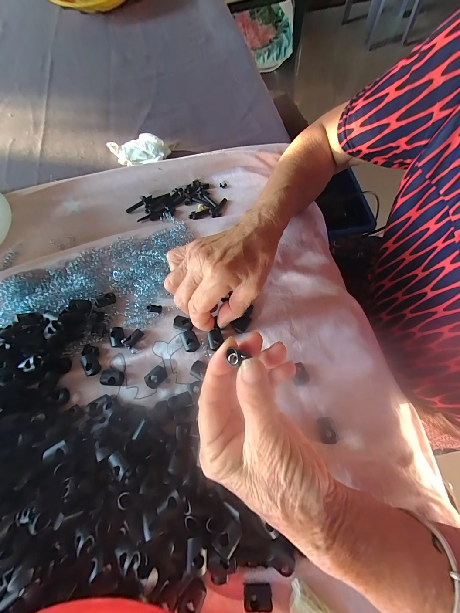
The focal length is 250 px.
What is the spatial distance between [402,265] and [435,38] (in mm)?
206

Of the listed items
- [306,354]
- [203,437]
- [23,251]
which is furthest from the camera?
[23,251]

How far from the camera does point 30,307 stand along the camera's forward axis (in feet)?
0.881

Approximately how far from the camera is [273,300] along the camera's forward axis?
0.274 metres

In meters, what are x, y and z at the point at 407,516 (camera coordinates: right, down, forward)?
(0.124, 0.144, 0.185)

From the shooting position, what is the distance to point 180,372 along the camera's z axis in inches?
10.01

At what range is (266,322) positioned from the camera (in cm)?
26.3

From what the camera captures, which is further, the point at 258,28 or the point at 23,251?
the point at 258,28

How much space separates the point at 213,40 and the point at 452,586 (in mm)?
771

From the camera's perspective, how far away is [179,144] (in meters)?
0.350

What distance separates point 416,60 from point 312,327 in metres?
0.244

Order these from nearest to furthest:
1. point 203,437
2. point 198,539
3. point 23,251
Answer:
1. point 203,437
2. point 198,539
3. point 23,251

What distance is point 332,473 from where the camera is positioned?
0.216 m

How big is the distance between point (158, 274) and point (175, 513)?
21.5 centimetres

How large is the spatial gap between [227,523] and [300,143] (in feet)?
1.229

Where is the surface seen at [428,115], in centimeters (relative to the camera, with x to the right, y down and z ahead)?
(17.0, -16.5, 19.5)

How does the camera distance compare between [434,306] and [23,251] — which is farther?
[23,251]

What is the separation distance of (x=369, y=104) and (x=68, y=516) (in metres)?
0.433

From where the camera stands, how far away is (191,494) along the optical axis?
0.687 ft

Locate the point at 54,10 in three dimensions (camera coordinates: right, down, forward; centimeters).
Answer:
(-36.1, -61.3, 45.4)

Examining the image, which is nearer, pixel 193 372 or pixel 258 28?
pixel 193 372

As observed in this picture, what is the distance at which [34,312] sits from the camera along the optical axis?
0.877ft

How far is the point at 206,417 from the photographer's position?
17.3 cm
